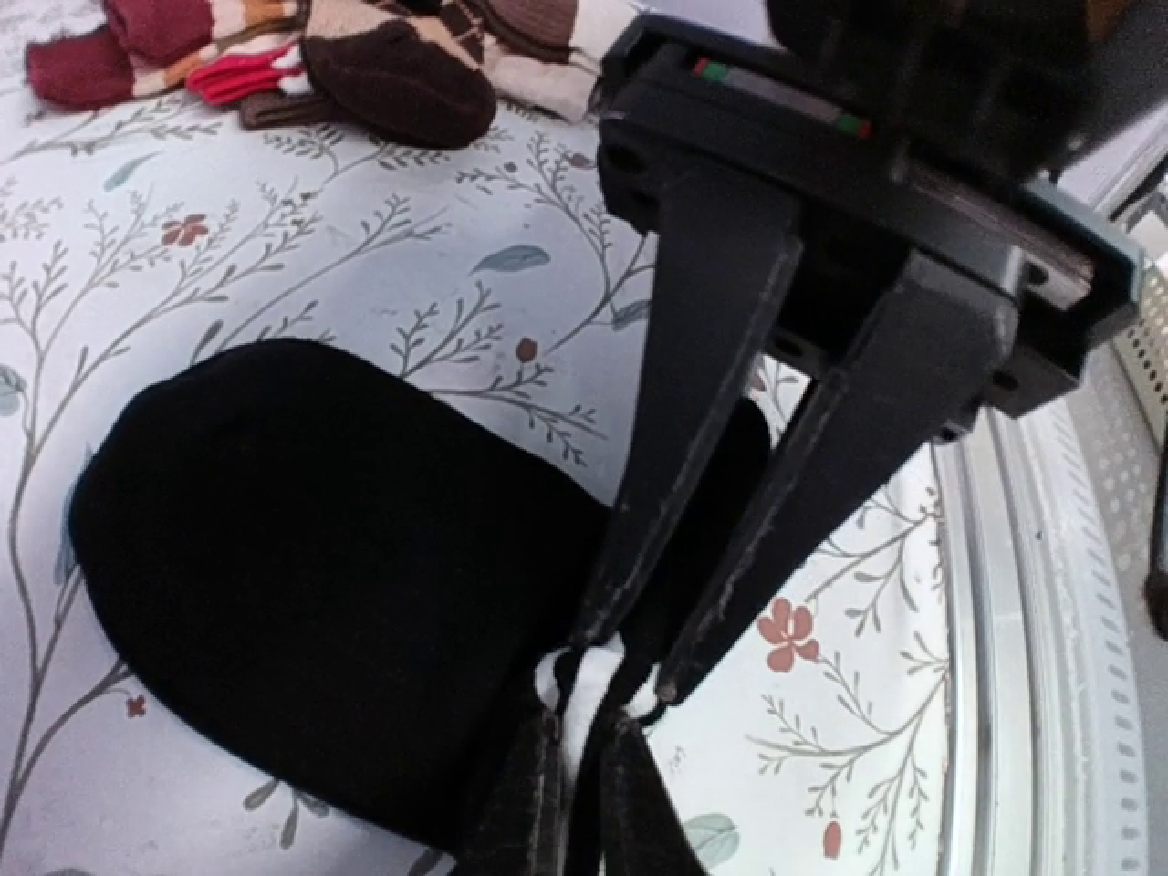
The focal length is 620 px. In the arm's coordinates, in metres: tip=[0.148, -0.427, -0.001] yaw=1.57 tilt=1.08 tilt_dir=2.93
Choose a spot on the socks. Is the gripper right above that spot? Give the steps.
Socks: at (309, 584)
Spot straight below the gripper: (580, 744)
Offset right in the picture ≈ -0.047 m
Offset up in the picture ≈ 0.023 m
Picture right, in the arm's axes = (cos(yaw), sin(yaw)) = (cos(1.57), sin(1.57)) = (0.001, 1.000)
Picture up, in the arm's axes = (-sin(yaw), cos(yaw)) = (-1.000, 0.001)
Move = offset right * picture right + offset up * picture up = -0.047 * (0.001, 1.000) + 0.023 * (-1.000, 0.001) = (-0.023, -0.047) m
New position = tip + move = (0.148, -0.427) + (-0.023, -0.047) = (0.125, -0.474) m
Distance to move = sqrt((-0.023)^2 + (-0.047)^2) = 0.052 m
Lined up (within 0.02 m)? 0.052 >= 0.02, so no
